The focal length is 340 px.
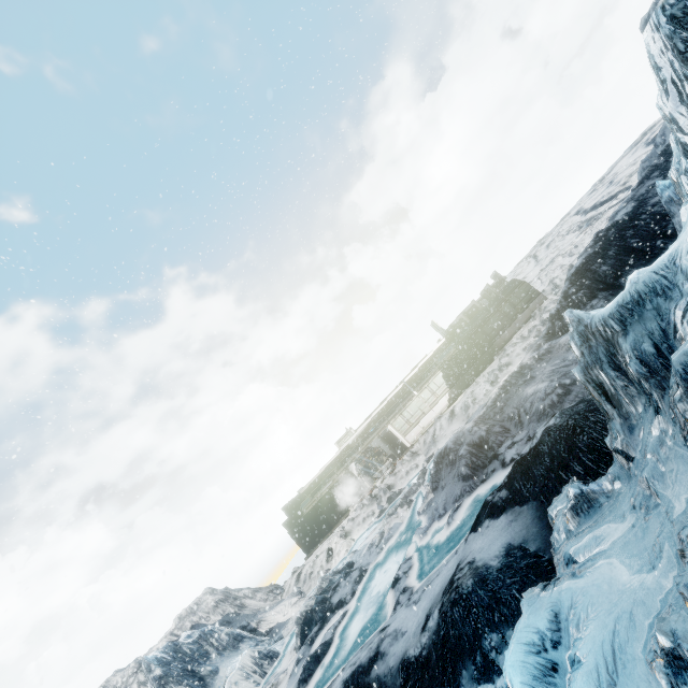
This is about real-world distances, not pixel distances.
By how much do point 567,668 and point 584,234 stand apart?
149 feet

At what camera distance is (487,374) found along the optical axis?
95.9 feet

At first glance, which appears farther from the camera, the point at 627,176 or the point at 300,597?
the point at 627,176

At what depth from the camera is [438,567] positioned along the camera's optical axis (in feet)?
37.6

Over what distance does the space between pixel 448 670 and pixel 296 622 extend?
13.2 meters

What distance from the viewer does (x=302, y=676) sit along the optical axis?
42.5ft

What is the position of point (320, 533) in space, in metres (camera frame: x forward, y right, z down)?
(32.22, -2.16, 17.77)

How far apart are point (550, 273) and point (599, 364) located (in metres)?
38.5

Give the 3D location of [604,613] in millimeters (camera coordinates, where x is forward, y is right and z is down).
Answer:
(4406, 3339, 3449)

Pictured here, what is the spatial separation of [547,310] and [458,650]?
26390 mm

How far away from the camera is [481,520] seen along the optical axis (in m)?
10.1

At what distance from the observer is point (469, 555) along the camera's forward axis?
9078 mm

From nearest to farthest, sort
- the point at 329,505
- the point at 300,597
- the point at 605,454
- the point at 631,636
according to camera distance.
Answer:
the point at 631,636 → the point at 605,454 → the point at 300,597 → the point at 329,505

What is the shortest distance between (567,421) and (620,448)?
407 centimetres

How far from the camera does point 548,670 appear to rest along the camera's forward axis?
4.64m

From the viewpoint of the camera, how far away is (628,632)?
3992 mm

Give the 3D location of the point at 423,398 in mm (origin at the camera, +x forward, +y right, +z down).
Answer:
(31922, 7332, 5038)

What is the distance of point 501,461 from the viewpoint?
13375 mm

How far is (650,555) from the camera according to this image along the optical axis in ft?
13.5

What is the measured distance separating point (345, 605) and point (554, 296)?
28.6 metres

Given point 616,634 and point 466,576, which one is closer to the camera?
point 616,634

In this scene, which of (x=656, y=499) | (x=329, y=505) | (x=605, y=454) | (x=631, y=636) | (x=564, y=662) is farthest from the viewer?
(x=329, y=505)

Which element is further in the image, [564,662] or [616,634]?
[564,662]
